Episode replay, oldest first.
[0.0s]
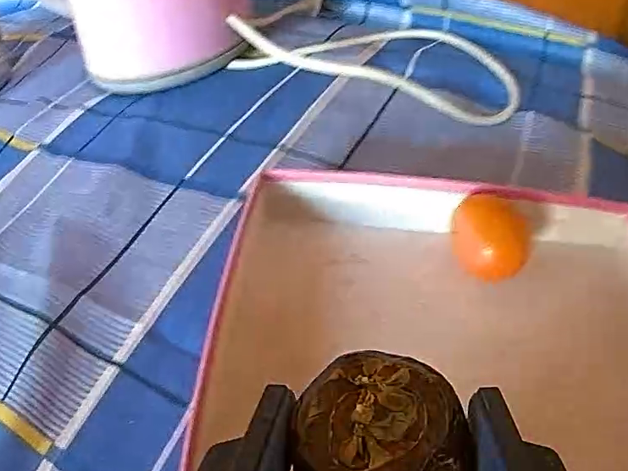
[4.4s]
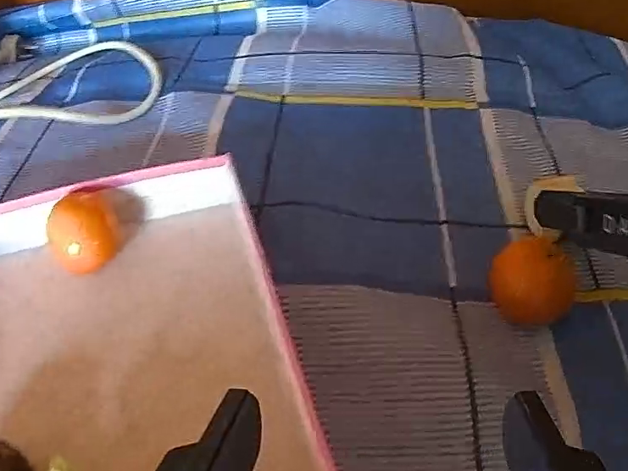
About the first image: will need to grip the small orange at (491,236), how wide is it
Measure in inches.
about 1.5 inches

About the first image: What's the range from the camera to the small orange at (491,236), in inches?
about 8.8 inches

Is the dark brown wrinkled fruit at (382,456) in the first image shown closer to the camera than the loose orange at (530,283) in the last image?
yes

